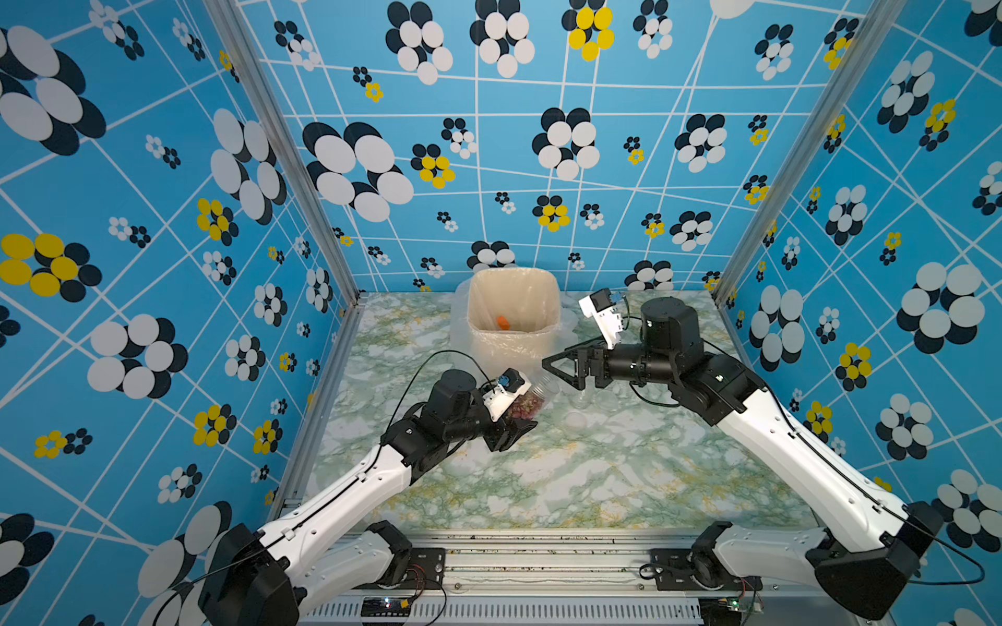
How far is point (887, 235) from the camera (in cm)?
71.2
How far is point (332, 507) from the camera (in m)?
0.465
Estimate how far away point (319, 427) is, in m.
0.971
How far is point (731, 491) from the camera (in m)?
0.846
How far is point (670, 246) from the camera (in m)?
1.128
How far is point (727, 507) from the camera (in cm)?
82.9
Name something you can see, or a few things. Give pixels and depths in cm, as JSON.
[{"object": "clear jar lid", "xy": [574, 420], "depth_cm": 96.0}]
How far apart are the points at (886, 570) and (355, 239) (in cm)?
120.1
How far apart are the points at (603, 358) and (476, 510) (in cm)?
48.4
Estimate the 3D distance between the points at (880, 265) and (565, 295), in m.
0.732
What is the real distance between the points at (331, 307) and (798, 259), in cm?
126.4
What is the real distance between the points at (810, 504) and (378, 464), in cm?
53.0
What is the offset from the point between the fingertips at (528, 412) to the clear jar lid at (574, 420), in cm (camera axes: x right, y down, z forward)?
12.5, 6.4, 20.6
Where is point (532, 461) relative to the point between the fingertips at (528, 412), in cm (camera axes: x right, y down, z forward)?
1.6, 14.5, 14.2
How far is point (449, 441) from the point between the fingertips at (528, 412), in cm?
20.5
